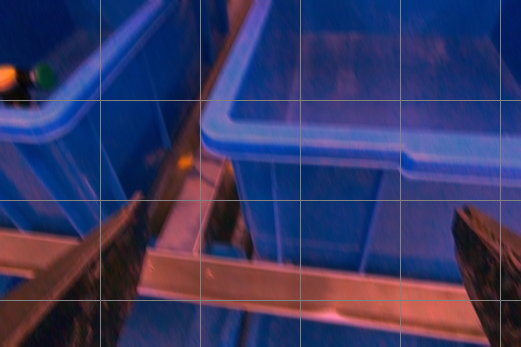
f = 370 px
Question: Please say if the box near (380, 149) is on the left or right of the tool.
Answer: right

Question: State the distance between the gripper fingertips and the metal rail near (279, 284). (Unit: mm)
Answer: 247

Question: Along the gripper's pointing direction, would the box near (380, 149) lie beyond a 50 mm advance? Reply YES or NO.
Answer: YES

